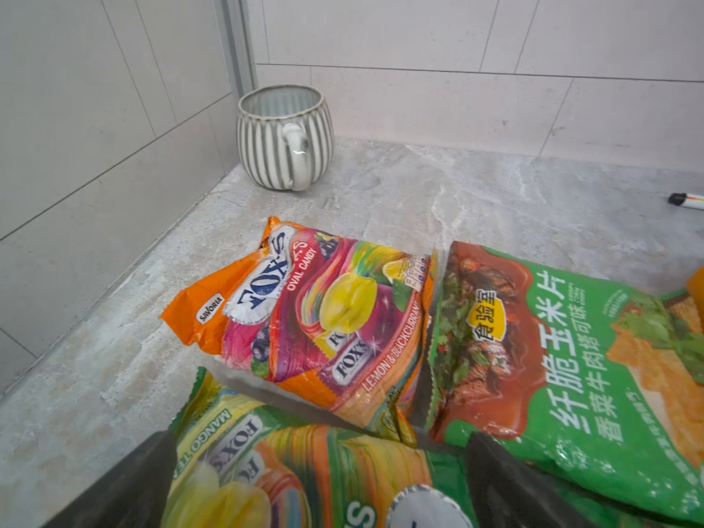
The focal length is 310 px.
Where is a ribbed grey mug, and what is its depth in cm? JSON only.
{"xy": [283, 125], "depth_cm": 27.5}
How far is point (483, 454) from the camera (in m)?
0.08
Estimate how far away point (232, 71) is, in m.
0.38
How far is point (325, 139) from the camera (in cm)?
29.6
